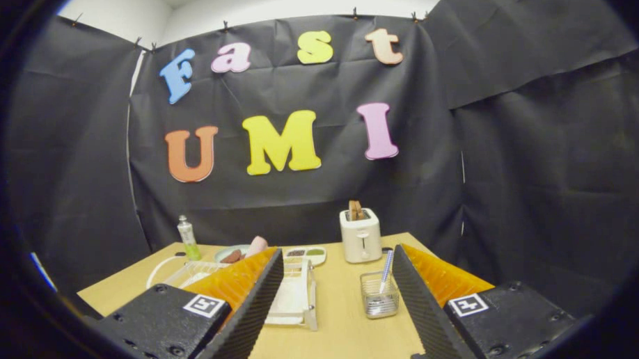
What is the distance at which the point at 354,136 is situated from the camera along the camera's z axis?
999mm

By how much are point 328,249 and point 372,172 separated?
1.453ft

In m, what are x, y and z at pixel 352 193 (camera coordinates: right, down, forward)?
(0.149, 0.072, 1.016)

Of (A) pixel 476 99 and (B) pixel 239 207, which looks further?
(B) pixel 239 207

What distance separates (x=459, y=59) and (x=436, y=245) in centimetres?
109.7

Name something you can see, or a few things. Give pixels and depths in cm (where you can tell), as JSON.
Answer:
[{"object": "basket", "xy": [379, 296], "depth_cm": 39.0}, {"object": "white dish rack", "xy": [296, 296], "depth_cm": 50.0}, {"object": "spoon", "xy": [386, 269]}, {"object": "plate", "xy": [223, 255], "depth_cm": 78.4}, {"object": "wooden table", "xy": [341, 351]}, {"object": "white toaster", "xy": [360, 235], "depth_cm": 67.1}]

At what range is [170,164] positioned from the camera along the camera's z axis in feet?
3.214

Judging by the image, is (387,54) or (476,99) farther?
(387,54)

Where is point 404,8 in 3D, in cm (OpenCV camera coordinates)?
(51.3, -124.9, 93.7)

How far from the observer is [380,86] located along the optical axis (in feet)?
3.242

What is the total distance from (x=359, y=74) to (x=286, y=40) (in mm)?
460

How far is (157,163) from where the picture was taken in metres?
0.965

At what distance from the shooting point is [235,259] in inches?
29.07

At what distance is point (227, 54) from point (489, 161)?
144.0 centimetres

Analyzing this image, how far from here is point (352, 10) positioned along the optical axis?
3.156ft

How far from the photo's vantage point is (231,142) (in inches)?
39.10

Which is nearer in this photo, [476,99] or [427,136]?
[476,99]

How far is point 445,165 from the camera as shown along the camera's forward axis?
97.9 cm
